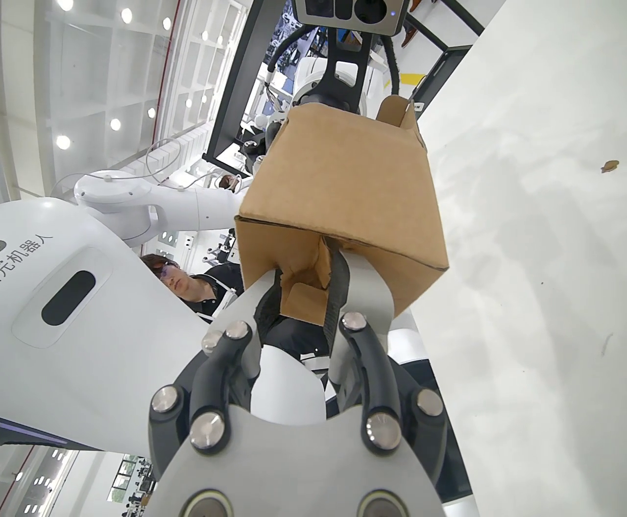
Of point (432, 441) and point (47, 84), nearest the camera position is point (432, 441).
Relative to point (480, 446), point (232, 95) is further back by 21.7 inches.
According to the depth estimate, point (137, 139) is 169.7 inches from the camera.
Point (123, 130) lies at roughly 155.7 inches from the camera.
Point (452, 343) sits 10.0 inches from the camera.
